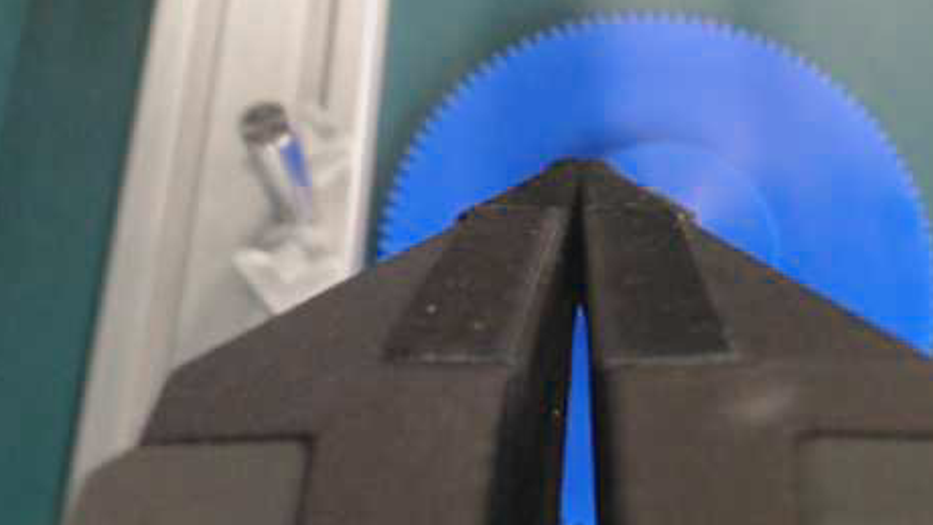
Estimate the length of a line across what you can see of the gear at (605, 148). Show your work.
Actual size ≈ 14.0 cm
Opposite edges: (431, 118), (921, 204)
Size in pixels = sqrt((921 - 431)^2 + (204 - 118)^2) = 497 px
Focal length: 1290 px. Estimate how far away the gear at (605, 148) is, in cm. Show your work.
Distance from the camera = focal length * actual size / size in pixels = 1290 * 14.0 / 497 = 36.3 cm
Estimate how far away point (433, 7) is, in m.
0.38
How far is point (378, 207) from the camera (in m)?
0.36
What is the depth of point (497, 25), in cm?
38.4
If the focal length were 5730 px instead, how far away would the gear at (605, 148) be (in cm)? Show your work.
Distance from the camera = focal length * actual size / size in pixels = 5730 * 14.0 / 497 = 161.4 cm
